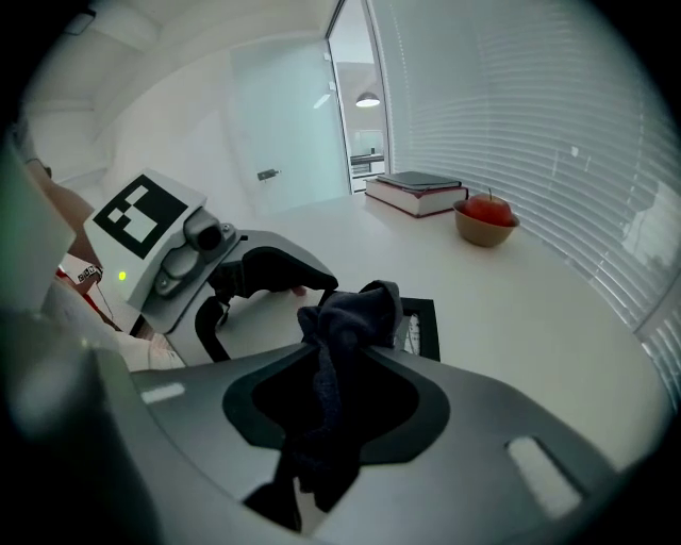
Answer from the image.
- How far off is the cloth at [346, 330] from whoever took this picture? Report lengths in centimeters.
- 10.3 cm
- If I'm looking through this camera, how far away is the spot at [244, 295]? Report lengths in centimeters.
- 18.4 cm
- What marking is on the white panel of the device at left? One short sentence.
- It has a black-and-white square marker pattern.
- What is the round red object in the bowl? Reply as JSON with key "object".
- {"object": "apple"}
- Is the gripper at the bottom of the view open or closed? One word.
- Closed
- Compute the depth of the spot at [432, 282] in camera coordinates. Report lengths in centimeters.
- 17.9 cm
